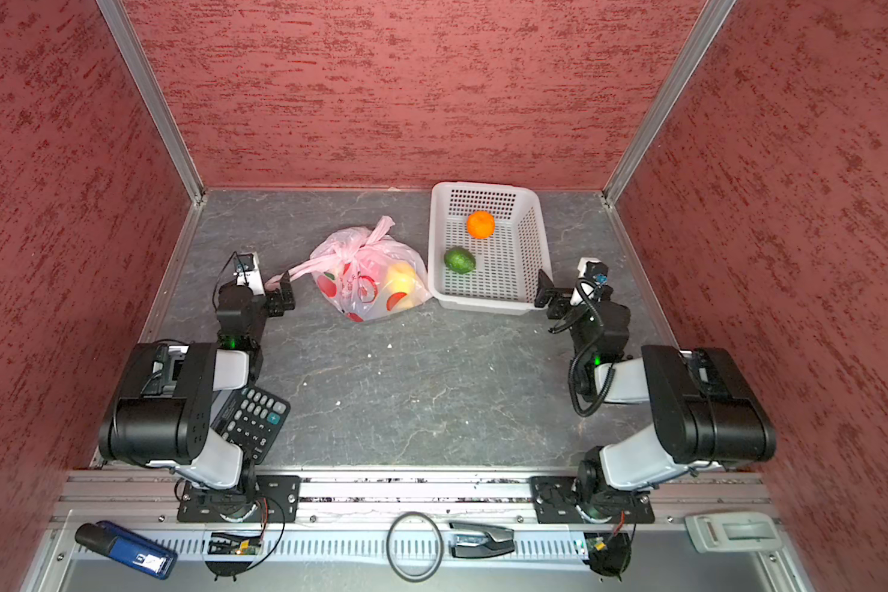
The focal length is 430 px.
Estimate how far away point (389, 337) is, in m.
0.955
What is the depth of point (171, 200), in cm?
113.6
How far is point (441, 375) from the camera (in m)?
0.902
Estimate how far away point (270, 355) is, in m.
0.925
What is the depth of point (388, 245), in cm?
100.7
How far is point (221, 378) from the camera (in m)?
0.597
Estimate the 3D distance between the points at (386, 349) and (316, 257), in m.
0.257
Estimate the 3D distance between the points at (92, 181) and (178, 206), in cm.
35.8
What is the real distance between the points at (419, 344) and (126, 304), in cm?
64.6
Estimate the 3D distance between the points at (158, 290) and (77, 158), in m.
0.399
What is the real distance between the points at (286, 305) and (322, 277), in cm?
12.9
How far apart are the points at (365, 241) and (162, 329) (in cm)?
49.9
